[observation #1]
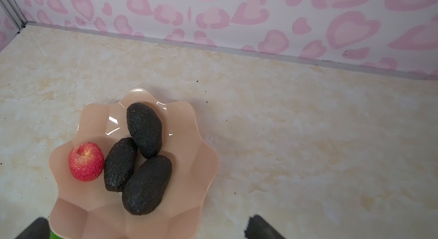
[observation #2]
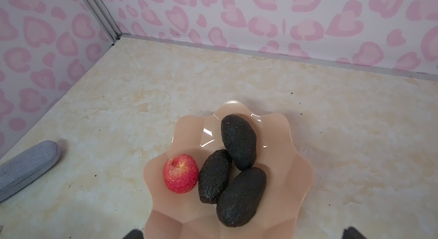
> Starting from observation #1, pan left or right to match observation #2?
left
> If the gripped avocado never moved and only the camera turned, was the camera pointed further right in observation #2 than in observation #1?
no
